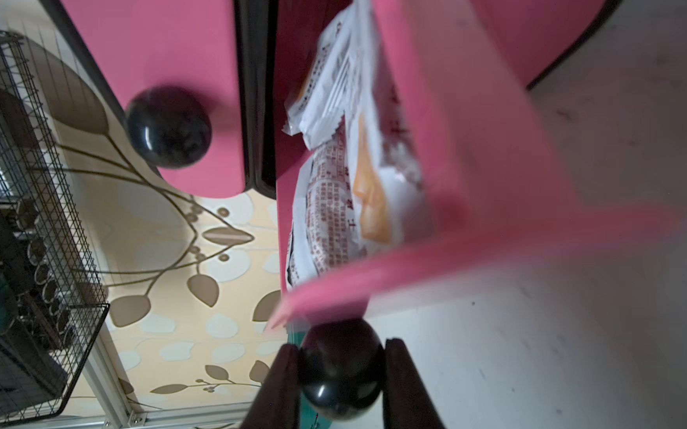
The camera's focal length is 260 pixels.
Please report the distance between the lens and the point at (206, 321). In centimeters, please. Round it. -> 52 cm
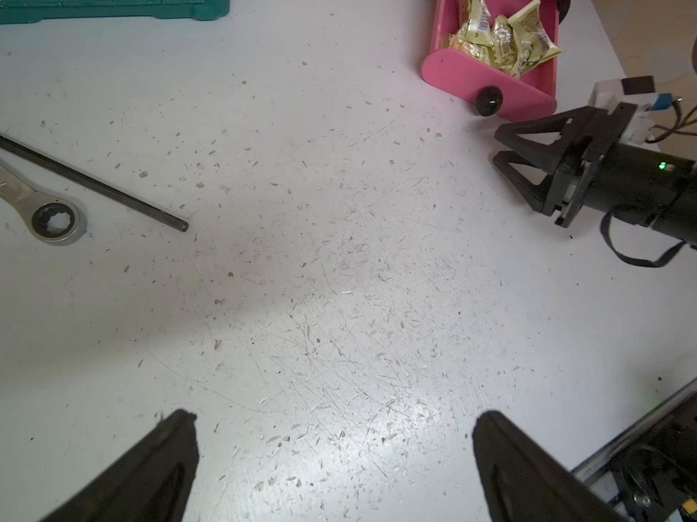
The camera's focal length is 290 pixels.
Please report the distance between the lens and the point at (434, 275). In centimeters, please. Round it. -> 31 cm
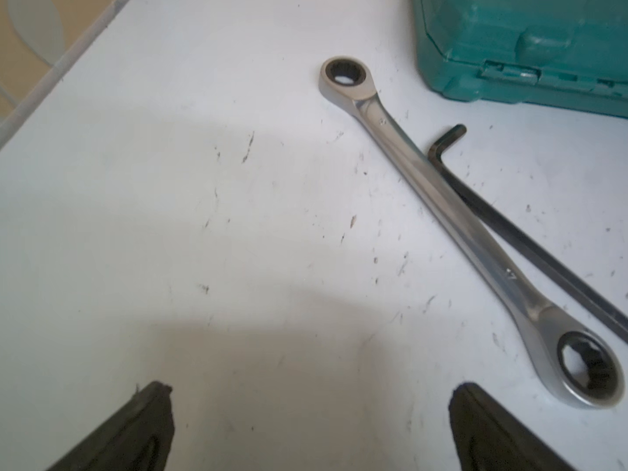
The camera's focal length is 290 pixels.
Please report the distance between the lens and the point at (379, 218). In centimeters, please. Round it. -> 16 cm
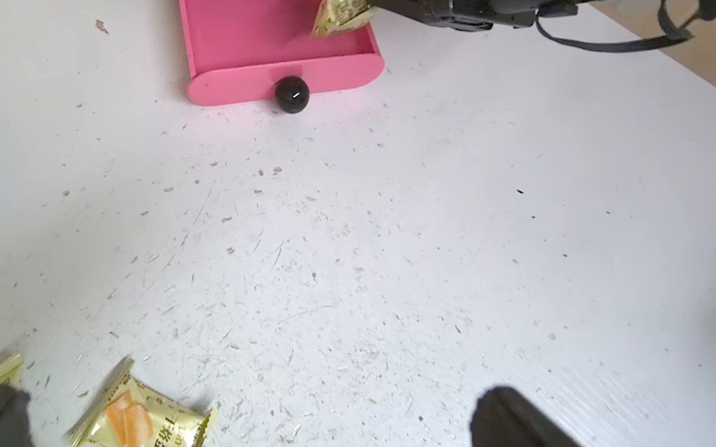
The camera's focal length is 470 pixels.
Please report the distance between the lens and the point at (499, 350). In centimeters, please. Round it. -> 39 cm
